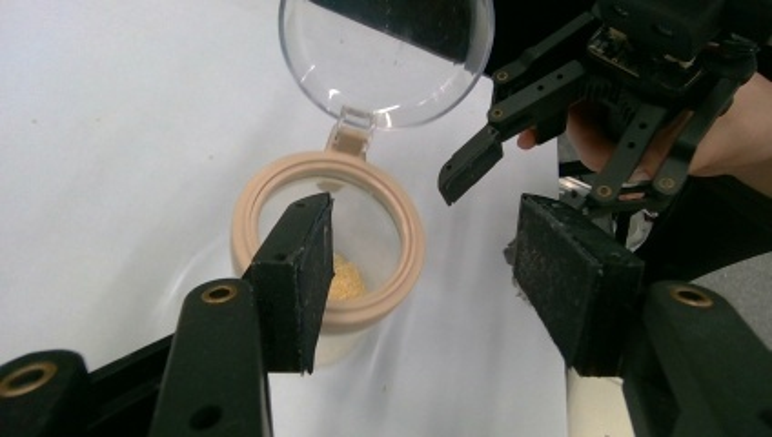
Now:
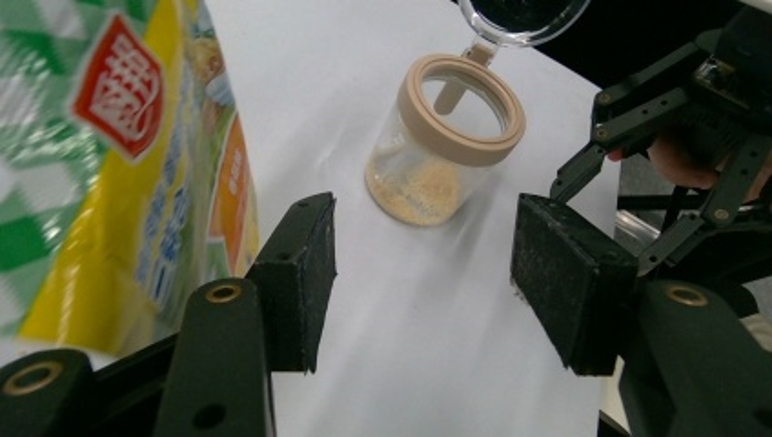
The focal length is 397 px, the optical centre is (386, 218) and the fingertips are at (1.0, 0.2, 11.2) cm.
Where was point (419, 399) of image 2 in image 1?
out of view
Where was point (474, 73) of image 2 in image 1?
[346, 172]
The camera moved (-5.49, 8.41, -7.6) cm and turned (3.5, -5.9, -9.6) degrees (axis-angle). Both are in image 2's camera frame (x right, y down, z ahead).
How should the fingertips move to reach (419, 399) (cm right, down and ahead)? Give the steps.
In image 1: out of view, so can't triangulate
Depth ~ 23.4 cm
Right of the camera = (x - centre x) * depth / focal length = (419 - 386) * 23.4 / 397 = 1.9 cm
Down from the camera = (y - centre y) * depth / focal length = (399 - 218) * 23.4 / 397 = 10.7 cm
From the fingertips = (right, down, depth) - fingertips = (1.9, 10.7, 23.4) - (1.0, 0.2, 11.2) = (0.9, 10.5, 12.2) cm
Would closing now pinch that exact spot? no
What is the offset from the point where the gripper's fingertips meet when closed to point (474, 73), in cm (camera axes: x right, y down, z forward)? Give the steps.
In image 1: (346, 172)
Lens distortion: small
With the camera's turn undone = (346, 172) rotated by (-3.5, 5.9, 9.6) degrees = (393, 194)
Disparity in y = 194 - 73 = 121 px
Pixels from centre = 194 - 218 = -24 px
Depth = (focal length * move down - pixels from centre * move ahead) / disparity = (397 * 8.41 - (-24) * (-7.6)) / 121 = (3338.77 - 182.4) / 121 = 3156.37 / 121 = 26.1 cm
Right of the camera = (x - centre x) * depth / focal length = (474 - 386) * 26.1 / 397 = 5.8 cm
Down from the camera = (y - centre y) * depth / focal length = (73 - 218) * 26.1 / 397 = -9.5 cm
From the fingertips = (right, down, depth) - fingertips = (5.8, -9.5, 26.1) - (1.0, 0.2, 11.2) = (4.8, -9.7, 14.9) cm
Would closing now pinch that exact spot? no
